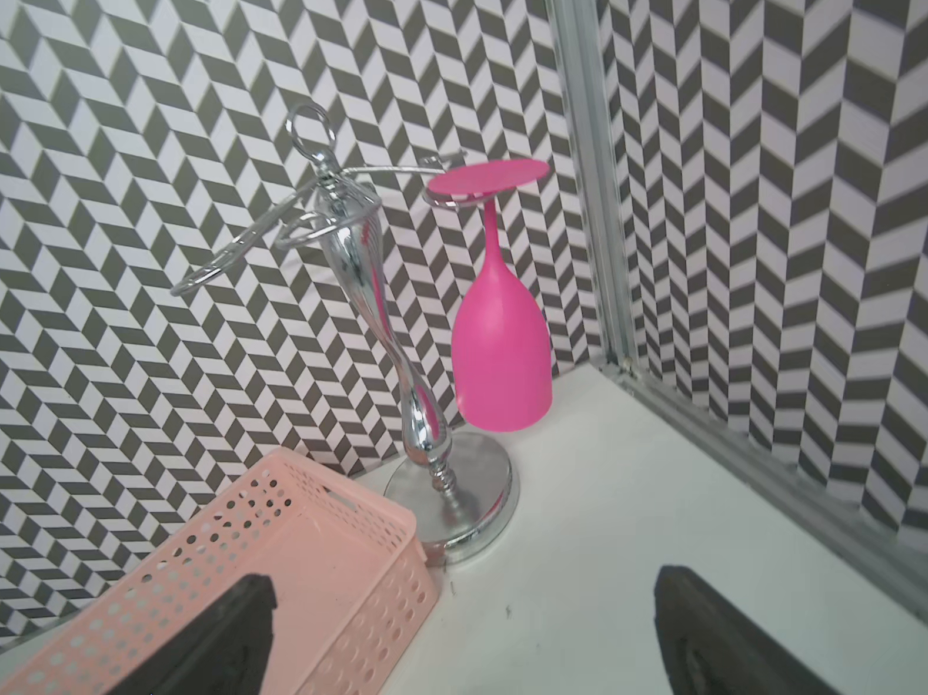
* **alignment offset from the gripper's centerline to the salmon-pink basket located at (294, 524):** 17.2 cm to the left, then 27.9 cm down
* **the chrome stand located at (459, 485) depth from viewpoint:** 39.4 cm
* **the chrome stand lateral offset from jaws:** 1.7 cm to the right
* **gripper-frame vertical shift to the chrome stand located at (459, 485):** 19.4 cm down
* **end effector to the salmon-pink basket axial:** 26.7 cm
